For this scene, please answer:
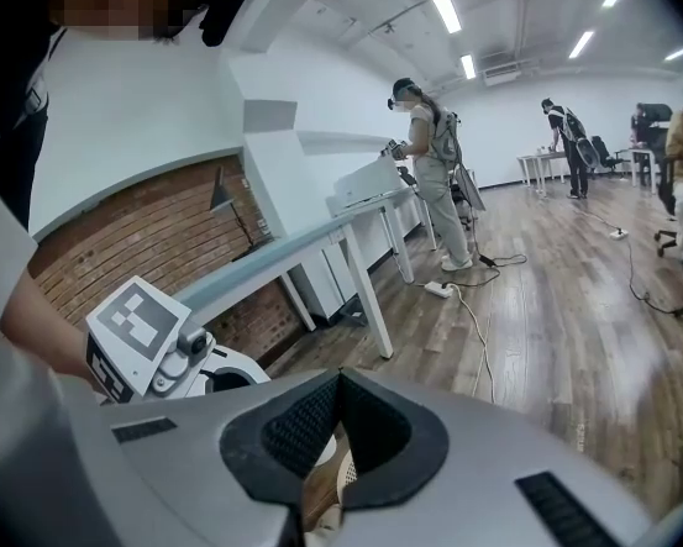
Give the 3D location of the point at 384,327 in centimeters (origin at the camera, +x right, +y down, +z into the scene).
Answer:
(21.4, 26.8, 88.0)

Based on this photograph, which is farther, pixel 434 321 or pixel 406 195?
pixel 406 195

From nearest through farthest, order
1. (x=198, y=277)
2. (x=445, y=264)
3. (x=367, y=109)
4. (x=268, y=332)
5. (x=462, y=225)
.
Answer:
(x=198, y=277) → (x=268, y=332) → (x=445, y=264) → (x=367, y=109) → (x=462, y=225)

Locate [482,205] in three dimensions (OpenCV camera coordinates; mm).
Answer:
(1073, -522, 1173)

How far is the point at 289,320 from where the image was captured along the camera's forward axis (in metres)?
1.368

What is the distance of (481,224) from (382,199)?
6.156ft

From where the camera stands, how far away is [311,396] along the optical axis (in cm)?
7.6

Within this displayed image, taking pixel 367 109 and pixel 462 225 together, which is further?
pixel 462 225

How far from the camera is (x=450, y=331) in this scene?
0.920 metres

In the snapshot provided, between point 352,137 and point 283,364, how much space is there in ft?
7.517

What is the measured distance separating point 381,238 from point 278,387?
7.422 ft

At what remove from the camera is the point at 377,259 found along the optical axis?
2.153 m

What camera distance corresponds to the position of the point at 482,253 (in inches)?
59.50

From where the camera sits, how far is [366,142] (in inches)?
81.49

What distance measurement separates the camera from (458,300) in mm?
1111

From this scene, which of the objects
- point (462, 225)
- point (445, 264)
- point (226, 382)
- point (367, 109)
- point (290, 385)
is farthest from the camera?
point (462, 225)

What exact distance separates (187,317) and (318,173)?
172.4cm

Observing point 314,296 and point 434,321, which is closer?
point 434,321

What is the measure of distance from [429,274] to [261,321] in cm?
143.3

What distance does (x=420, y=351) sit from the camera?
89.2cm

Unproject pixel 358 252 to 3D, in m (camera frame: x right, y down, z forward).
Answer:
(0.070, -0.085, 0.739)

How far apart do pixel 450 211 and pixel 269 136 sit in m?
1.403

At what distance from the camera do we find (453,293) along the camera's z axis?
119.9 cm
